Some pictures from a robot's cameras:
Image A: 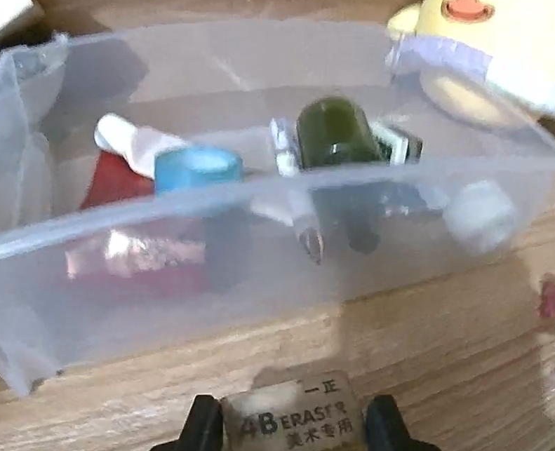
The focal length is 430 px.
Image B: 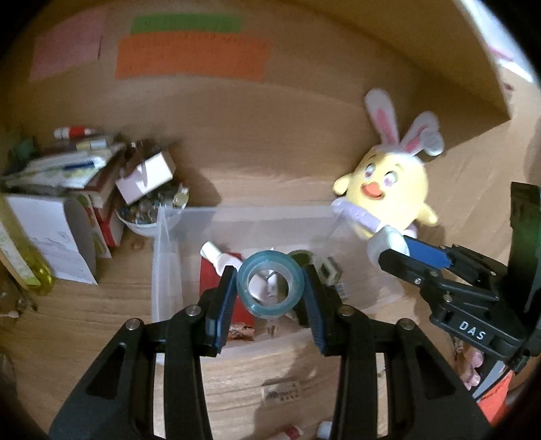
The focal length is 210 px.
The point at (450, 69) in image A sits 252mm from the camera.
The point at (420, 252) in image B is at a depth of 154mm.
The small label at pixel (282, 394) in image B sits 150mm from the camera.
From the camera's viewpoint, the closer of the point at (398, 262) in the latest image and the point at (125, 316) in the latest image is the point at (398, 262) in the latest image.
